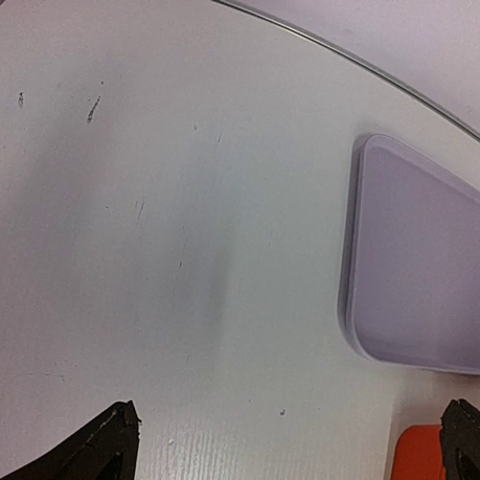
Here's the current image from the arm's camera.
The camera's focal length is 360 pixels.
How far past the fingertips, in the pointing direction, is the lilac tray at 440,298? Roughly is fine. The lilac tray at 440,298: 21 cm.
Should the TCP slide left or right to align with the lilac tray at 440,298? From what I can see, right.
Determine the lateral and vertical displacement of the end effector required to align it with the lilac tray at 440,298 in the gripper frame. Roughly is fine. It's 15 cm right and 10 cm down in the gripper's frame.
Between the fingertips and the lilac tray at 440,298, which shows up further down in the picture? In the picture, the fingertips appear further down.
